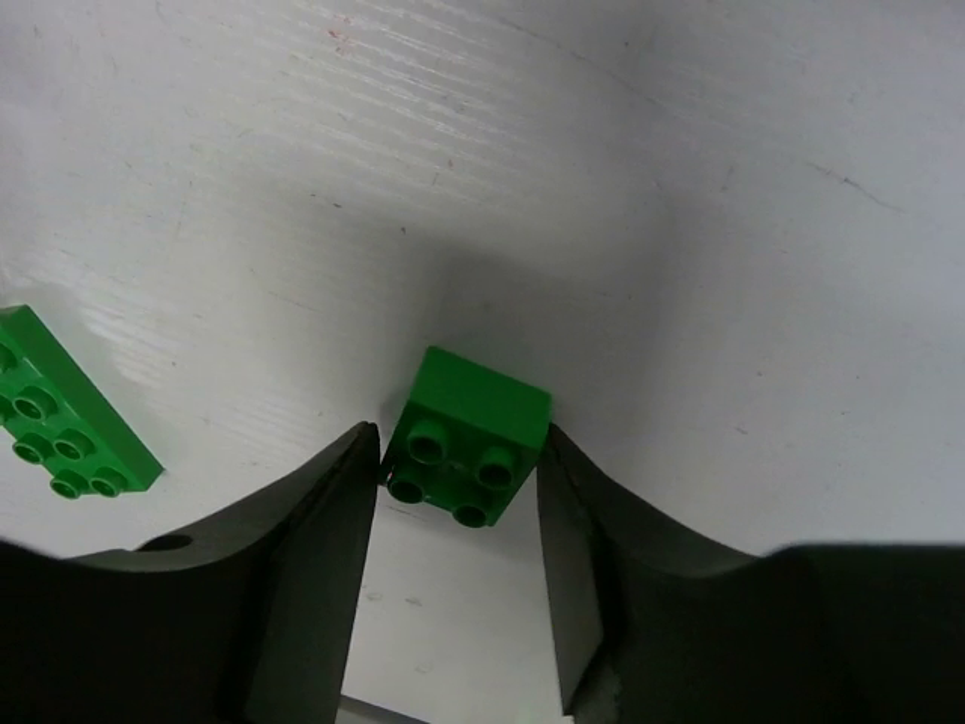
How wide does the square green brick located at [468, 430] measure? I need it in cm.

3 centimeters

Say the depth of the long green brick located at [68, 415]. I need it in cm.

16 centimeters

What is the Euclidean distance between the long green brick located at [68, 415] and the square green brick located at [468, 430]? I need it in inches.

5 inches

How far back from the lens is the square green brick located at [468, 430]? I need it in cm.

13 centimeters

